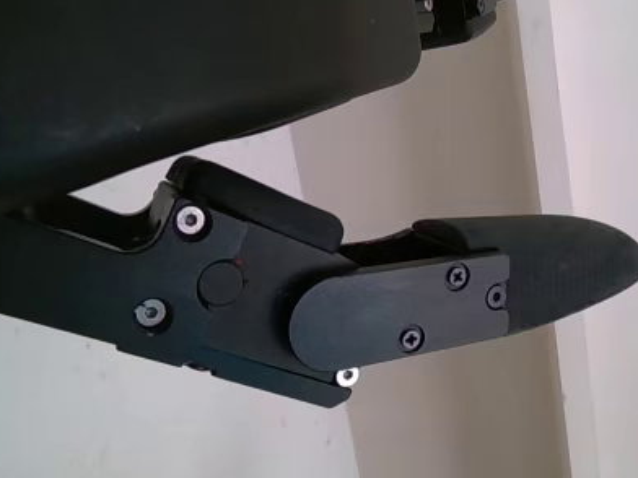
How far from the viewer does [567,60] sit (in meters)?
0.41

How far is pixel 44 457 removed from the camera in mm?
256

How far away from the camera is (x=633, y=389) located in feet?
1.53

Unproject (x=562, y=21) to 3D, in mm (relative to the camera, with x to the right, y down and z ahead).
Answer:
(162, -145, 408)

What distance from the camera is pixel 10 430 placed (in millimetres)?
243

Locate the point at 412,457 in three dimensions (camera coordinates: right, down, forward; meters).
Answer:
(0.079, 0.183, 0.537)

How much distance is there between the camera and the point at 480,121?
44.2 cm

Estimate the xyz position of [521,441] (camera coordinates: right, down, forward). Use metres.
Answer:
(0.162, 0.162, 0.505)

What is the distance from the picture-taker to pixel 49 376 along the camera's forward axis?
0.26 metres

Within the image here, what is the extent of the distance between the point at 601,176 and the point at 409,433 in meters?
0.26

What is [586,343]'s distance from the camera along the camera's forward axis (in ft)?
1.51

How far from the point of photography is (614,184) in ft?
1.41

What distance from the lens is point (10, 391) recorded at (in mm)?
245
